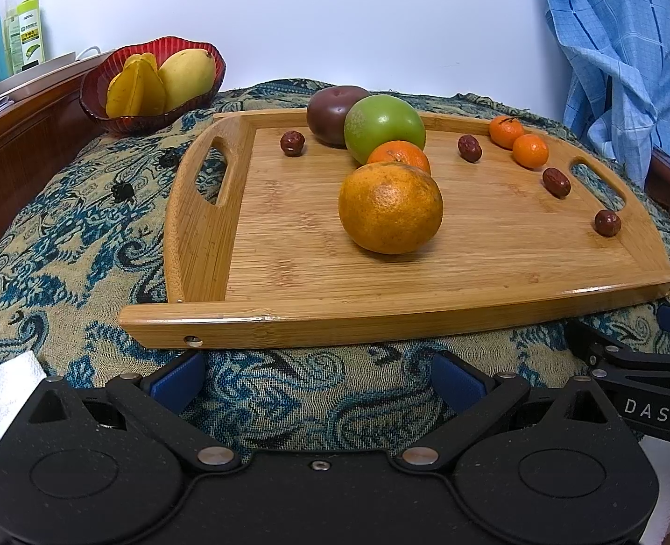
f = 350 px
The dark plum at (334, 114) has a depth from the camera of 0.262 metres.
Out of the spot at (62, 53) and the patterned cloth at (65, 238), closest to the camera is the patterned cloth at (65, 238).
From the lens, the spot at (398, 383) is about 0.147 metres away.
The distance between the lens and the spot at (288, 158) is 0.265 metres.
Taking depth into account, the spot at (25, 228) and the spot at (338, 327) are 0.311 metres apart.
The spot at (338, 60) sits 0.582 metres from the camera.
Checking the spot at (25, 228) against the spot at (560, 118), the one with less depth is the spot at (25, 228).
